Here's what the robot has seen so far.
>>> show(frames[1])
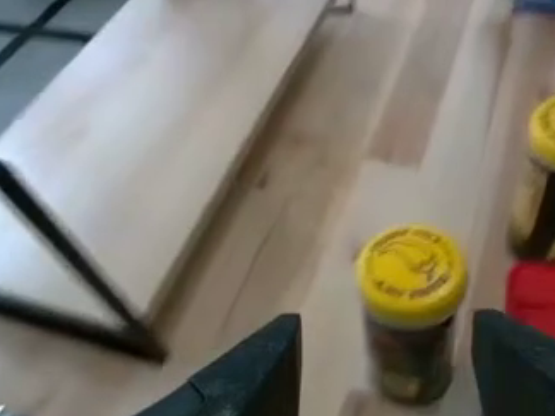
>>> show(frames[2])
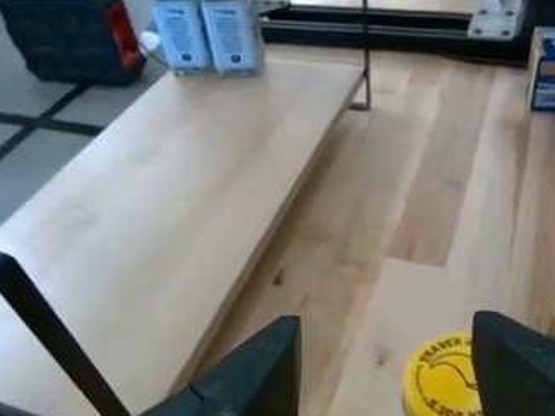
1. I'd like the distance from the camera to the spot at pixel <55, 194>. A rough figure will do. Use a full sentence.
Measured from the camera, the spot at pixel <55, 194> is 452 mm away.
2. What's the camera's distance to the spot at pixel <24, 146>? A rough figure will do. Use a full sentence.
Looking through the camera, the spot at pixel <24, 146> is about 2458 mm away.
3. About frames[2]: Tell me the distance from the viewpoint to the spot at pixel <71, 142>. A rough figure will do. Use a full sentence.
The spot at pixel <71, 142> is at a depth of 2418 mm.
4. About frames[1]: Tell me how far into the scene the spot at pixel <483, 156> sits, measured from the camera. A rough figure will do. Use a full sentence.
The estimated depth of the spot at pixel <483, 156> from the camera is 416 mm.
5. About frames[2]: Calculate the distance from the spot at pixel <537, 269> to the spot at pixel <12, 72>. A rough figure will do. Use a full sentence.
Taking depth into account, the spot at pixel <537, 269> and the spot at pixel <12, 72> are 3193 mm apart.
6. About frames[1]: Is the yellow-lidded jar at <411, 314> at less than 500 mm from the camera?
yes
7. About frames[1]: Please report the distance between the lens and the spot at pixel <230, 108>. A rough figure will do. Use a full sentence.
Measured from the camera, the spot at pixel <230, 108> is 435 mm away.
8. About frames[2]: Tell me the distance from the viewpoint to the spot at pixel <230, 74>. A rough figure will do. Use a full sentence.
The spot at pixel <230, 74> is at a depth of 563 mm.
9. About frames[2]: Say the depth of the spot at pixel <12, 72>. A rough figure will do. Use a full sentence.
The spot at pixel <12, 72> has a depth from the camera of 3067 mm.
